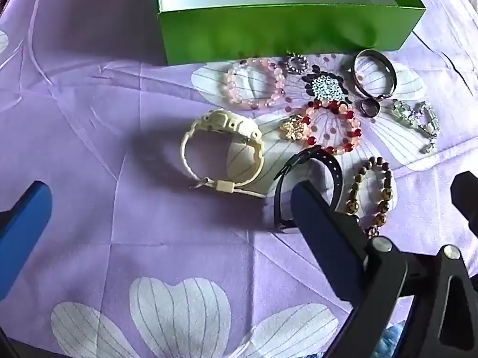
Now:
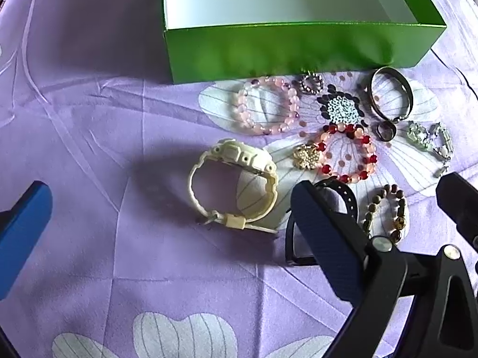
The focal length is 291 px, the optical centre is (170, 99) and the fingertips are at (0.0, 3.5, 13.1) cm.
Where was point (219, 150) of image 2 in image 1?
[208, 118]
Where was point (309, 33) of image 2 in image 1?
[295, 16]
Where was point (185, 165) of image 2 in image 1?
[178, 135]
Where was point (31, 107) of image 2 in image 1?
[37, 89]
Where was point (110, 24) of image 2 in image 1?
[110, 14]
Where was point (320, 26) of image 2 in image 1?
[304, 8]
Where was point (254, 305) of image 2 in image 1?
[246, 270]
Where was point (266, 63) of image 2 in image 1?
[254, 45]
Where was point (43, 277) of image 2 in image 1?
[44, 247]
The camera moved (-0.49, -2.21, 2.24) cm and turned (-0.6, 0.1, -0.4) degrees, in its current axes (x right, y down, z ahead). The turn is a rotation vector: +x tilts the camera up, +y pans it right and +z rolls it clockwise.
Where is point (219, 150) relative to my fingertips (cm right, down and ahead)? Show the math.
In image 1: (208, 118)
Lens distortion: small
Without the rotation = (208, 118) rotated by (0.6, -0.1, 0.4) degrees = (207, 115)
Parallax in y = 115 - 150 = -35 px
Pixels from centre = 115 - 99 = 16 px
Depth = (focal length * move down - pixels from centre * move ahead) / parallax = (291 * (-2.21) - 16 * 2.24) / (-35) = (-643.11 - 35.84) / (-35) = -678.95 / (-35) = 19.4 cm
Right of the camera: about 3.4 cm
Down from the camera: about 3.5 cm
From the fingertips = (right, down, depth) - fingertips = (3.4, 3.5, 19.4) - (0.0, 3.5, 13.1) = (3.4, 0.0, 6.3) cm
Between the fingers? no
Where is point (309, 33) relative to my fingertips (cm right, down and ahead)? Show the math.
In image 1: (295, 16)
Lens distortion: too large to triangulate
Depth: about 19.7 cm
Right of the camera: about 10.5 cm
Down from the camera: about -5.0 cm
From the fingertips = (right, down, depth) - fingertips = (10.5, -5.0, 19.7) - (0.0, 3.5, 13.1) = (10.5, -8.5, 6.6) cm
Between the fingers? no
